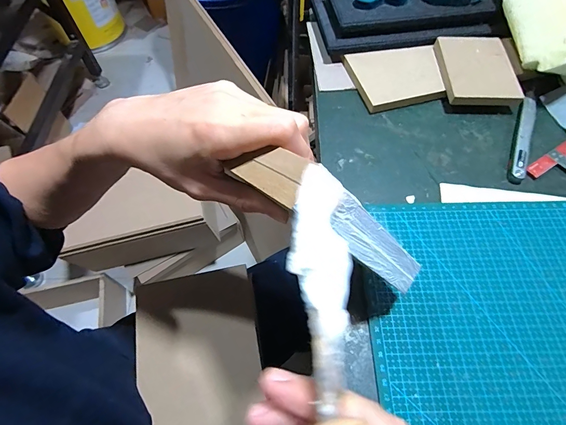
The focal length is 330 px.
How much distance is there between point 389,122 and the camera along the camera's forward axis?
0.392m

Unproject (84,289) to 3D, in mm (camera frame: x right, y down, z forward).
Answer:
(-562, 219, 938)

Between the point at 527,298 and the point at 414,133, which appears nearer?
the point at 527,298

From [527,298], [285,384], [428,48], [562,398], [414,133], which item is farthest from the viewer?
[428,48]

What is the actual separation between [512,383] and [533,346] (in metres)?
0.036

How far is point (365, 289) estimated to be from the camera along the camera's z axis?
11.59 inches

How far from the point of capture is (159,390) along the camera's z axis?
15.16 inches

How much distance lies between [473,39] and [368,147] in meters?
0.219

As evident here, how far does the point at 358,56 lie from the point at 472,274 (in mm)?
301

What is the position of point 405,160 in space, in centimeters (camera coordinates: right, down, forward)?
(13.6, -5.8, 36.5)

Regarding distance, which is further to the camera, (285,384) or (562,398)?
(562,398)

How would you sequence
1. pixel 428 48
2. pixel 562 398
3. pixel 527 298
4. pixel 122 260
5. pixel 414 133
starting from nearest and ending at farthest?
pixel 562 398
pixel 527 298
pixel 414 133
pixel 428 48
pixel 122 260

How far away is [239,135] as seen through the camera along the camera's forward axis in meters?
0.178

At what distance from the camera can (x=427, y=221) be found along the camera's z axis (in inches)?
12.77

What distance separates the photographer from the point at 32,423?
224 mm

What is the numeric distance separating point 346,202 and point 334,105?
268 millimetres

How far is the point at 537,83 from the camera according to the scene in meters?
0.416

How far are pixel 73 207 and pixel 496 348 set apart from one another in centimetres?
40.3

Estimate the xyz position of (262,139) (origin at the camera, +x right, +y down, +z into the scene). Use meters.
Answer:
(-0.011, -0.038, 0.174)

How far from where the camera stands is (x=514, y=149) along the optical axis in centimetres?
35.9

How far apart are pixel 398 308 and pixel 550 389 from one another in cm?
12.1

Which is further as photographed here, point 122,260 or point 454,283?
point 122,260

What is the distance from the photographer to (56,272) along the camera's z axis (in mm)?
1088
